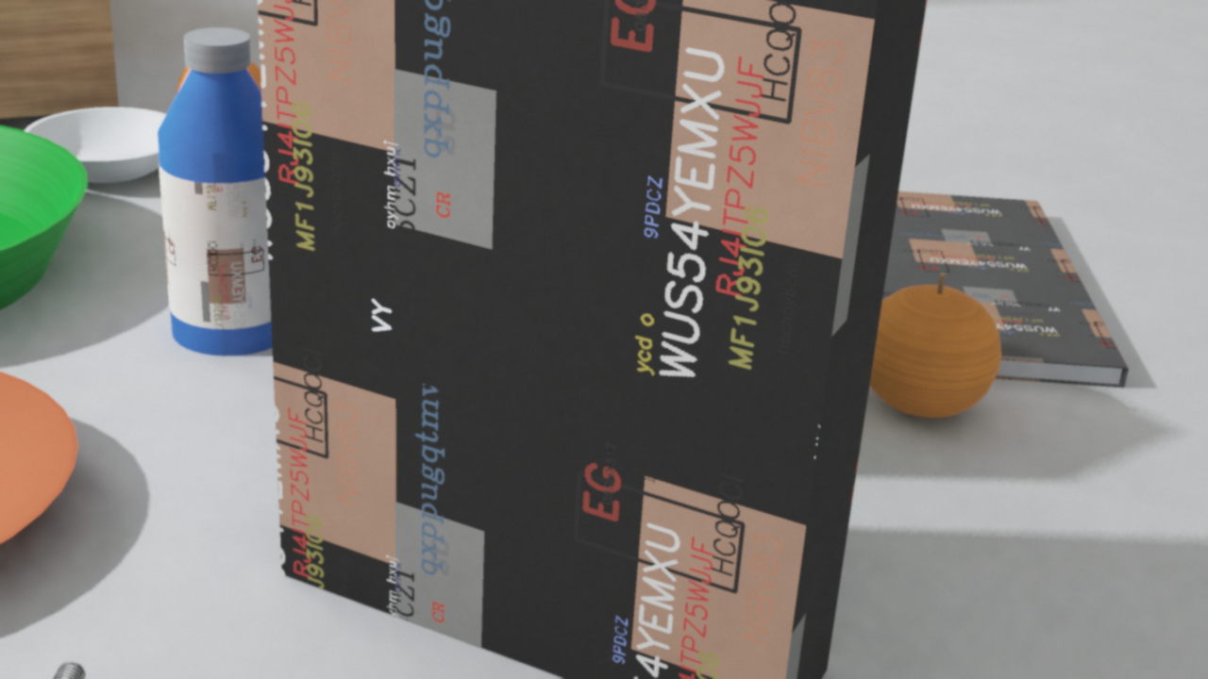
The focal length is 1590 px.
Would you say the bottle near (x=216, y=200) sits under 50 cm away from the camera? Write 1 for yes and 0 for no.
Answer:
0
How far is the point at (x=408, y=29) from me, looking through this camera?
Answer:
Somewhere near 49.8 cm.
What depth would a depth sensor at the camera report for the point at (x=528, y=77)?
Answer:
48.5 cm or so.
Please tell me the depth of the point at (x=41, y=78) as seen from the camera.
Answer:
104.1 cm, roughly.
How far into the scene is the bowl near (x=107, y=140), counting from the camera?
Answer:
Close to 102.1 cm.
